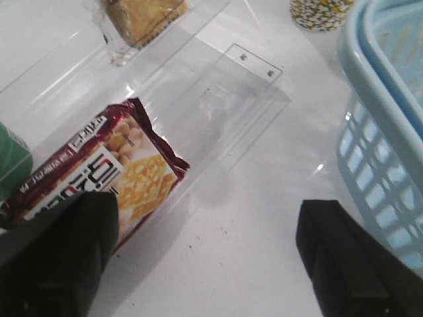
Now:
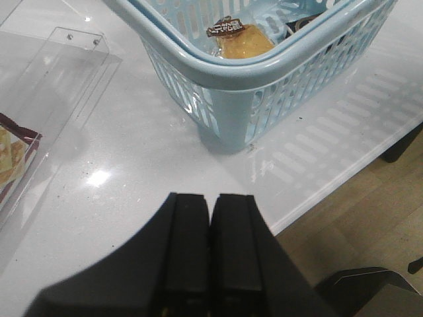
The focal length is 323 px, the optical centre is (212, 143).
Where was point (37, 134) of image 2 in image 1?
[186, 164]
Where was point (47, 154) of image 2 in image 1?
[189, 189]
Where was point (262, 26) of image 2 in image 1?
out of view
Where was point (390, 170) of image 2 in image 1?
out of view
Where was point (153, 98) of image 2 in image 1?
[317, 164]
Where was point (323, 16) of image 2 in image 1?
out of view
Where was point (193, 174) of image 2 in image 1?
hidden
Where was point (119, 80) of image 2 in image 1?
[282, 125]
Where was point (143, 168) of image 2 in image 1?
[288, 251]
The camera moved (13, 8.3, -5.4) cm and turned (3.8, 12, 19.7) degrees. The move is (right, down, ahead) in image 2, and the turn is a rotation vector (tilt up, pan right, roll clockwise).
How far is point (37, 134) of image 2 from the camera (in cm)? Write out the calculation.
Same point in image 1: (186, 164)
Lens distortion: small
Without the rotation = (186, 164) rotated by (-3.8, -12, -19.7) degrees = (130, 206)
Shift in x = 130 − 37 = 93 px
Pixels from centre = 130 − 212 = -82 px
Depth = (focal length × move right − pixels from centre × move ahead) / shift = (323 × 13 − (-82) × (-5.4)) / 93 = (4199 − 442.8) / 93 = 3756.2 / 93 = 40.4 cm
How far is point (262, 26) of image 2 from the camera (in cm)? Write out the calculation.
Same point in image 1: out of view, so can't triangulate
Estimated depth ≈ 49.4 cm
